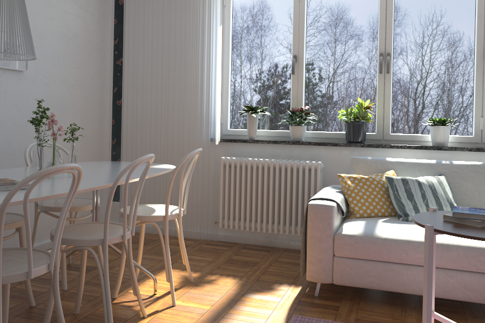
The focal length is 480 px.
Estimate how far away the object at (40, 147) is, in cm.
251.0
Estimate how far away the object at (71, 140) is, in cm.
260.4
